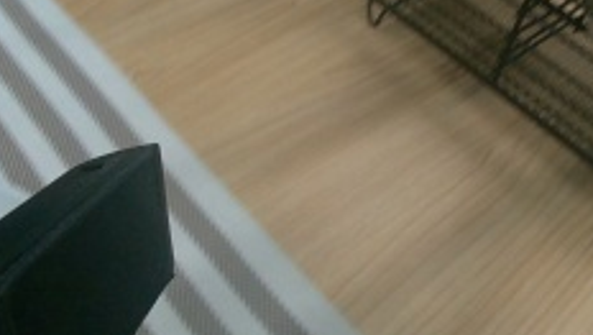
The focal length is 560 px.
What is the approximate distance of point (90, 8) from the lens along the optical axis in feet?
1.12

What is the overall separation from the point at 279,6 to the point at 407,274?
7.37 inches

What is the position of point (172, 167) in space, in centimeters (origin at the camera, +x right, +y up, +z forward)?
(-5.7, 0.0, 27.6)

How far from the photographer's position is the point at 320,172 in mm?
272

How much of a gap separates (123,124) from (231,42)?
77 millimetres

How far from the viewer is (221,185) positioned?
269 millimetres

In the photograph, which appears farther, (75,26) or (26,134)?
(75,26)

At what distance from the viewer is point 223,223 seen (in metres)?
0.26

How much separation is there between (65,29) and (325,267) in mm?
205

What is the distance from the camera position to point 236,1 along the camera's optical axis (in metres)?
0.35

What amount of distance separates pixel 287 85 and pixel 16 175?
5.28 inches

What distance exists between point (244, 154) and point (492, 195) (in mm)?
123

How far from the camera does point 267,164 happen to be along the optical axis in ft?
0.90

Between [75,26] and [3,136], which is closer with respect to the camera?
[3,136]

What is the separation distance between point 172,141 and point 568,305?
20.0cm

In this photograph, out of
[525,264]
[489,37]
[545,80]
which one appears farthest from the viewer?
[489,37]

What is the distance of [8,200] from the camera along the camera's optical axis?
0.808 feet

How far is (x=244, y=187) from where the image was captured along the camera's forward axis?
26.8 cm

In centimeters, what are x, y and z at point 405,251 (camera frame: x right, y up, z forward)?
(4.9, -3.8, 24.7)

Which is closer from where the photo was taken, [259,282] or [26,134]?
[259,282]

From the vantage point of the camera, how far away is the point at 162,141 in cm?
28.4

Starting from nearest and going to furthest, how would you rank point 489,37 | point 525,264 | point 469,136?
point 525,264, point 469,136, point 489,37

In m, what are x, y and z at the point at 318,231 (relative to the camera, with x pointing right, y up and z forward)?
(0.011, -0.029, 0.254)
